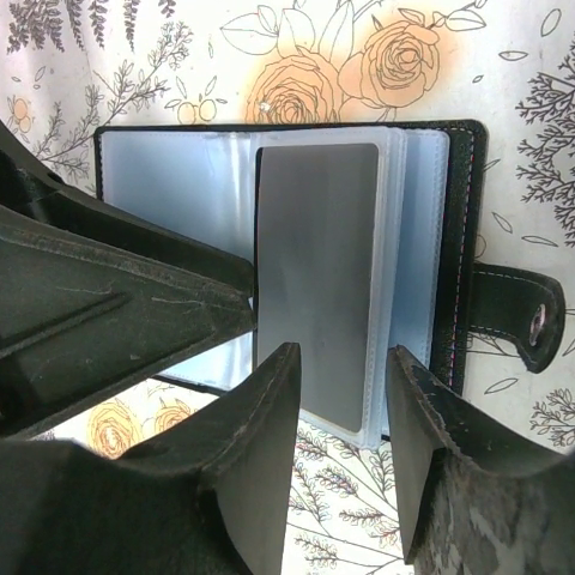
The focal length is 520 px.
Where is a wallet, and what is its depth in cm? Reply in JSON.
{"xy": [342, 204], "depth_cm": 15.3}
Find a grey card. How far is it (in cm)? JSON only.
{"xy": [316, 185], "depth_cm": 15.9}
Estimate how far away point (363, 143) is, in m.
0.146
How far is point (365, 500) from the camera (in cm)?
18.6
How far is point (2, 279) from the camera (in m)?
0.136
